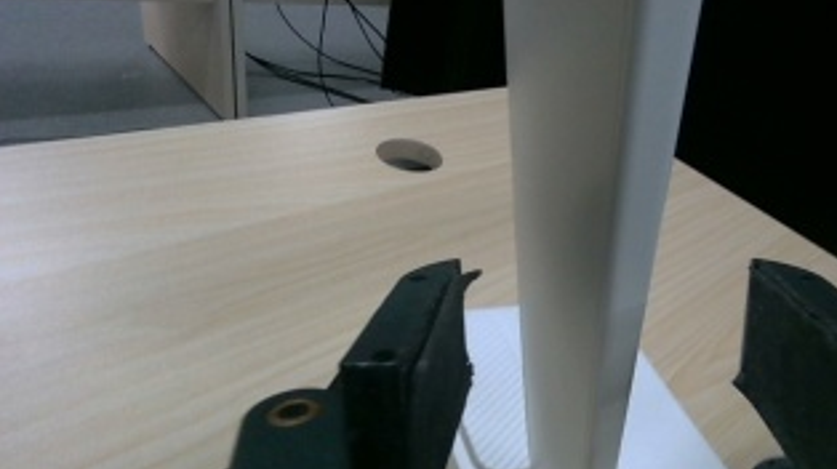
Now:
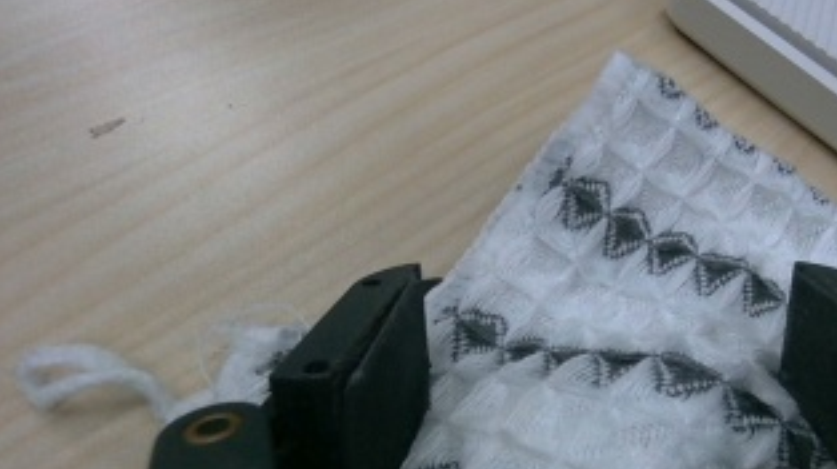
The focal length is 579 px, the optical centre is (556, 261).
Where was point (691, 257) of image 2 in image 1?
out of view
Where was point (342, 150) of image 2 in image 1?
out of view
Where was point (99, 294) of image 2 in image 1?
out of view
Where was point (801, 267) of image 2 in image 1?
on the gripper
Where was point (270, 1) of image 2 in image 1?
out of view
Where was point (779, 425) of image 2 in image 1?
out of view
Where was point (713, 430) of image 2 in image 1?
out of view
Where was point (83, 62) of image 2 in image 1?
out of view
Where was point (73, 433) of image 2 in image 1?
out of view
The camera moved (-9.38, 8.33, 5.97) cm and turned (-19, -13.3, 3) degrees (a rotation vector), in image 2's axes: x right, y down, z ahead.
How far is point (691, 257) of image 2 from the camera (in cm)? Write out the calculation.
Same point in image 1: out of view, so can't triangulate
Depth by eye ≈ 10.8 cm
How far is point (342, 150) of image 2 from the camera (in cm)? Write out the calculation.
Same point in image 1: out of view, so can't triangulate
Depth by eye ≈ 15.9 cm
